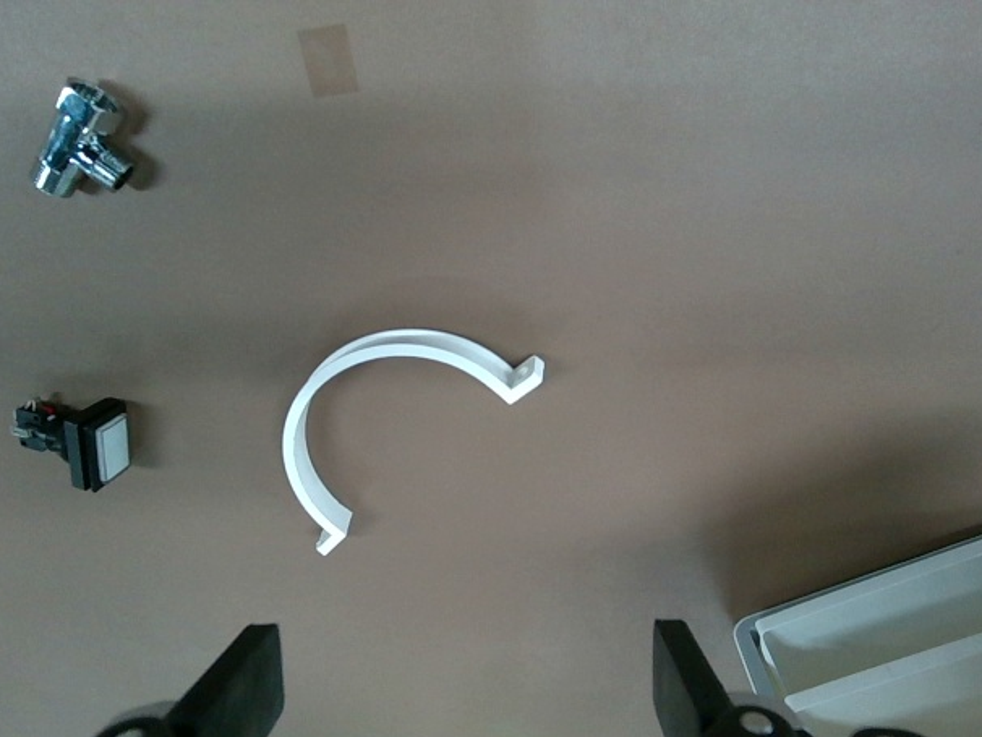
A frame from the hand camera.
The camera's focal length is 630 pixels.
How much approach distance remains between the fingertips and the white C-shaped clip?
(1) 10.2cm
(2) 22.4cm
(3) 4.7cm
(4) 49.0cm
2
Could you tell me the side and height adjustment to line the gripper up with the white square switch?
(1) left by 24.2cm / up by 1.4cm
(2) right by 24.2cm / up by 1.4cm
1
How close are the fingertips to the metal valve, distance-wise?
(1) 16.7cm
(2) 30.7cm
2
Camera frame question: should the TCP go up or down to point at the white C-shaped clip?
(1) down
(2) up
2
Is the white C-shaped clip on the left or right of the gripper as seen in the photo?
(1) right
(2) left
2
